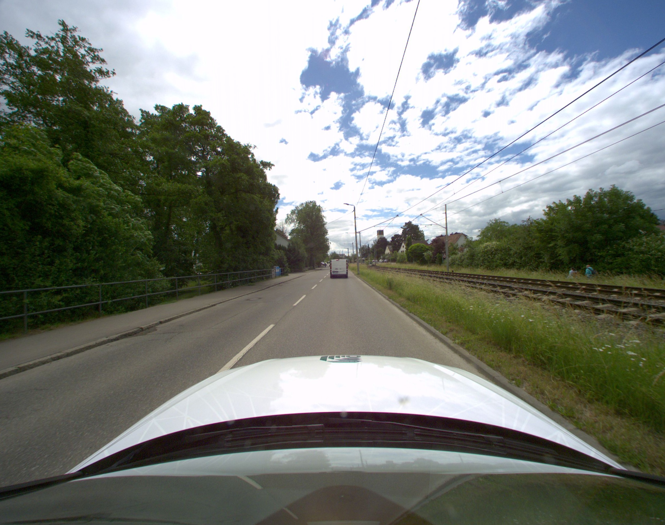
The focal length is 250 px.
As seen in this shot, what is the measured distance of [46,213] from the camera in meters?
7.05

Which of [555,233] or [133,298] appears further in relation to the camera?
[555,233]

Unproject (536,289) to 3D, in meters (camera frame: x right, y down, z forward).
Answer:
(8.48, 1.19, 10.59)

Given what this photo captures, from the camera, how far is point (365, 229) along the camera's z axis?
31682mm

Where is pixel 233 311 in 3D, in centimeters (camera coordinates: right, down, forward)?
(-373, 178, 897)

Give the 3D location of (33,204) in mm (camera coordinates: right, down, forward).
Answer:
(-8357, -1549, 6853)

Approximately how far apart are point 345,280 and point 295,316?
50.5 ft

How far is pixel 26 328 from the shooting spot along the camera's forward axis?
6.28m

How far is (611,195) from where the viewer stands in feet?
62.8

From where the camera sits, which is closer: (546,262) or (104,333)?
(104,333)

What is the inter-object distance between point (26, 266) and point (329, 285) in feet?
42.7

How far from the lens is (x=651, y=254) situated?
54.8 ft

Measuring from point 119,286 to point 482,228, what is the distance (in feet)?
226

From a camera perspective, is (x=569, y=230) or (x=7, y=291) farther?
(x=569, y=230)

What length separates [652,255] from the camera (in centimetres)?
1662

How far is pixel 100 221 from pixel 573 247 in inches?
1219

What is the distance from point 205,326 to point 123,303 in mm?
5373

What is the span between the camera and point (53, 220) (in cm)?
713

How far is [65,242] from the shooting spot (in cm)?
766

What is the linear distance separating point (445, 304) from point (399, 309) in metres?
1.68

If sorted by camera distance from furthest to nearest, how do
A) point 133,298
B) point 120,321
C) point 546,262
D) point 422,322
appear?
point 546,262
point 133,298
point 120,321
point 422,322

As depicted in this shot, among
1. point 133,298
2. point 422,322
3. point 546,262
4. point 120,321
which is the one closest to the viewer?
point 422,322

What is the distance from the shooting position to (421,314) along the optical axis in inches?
266
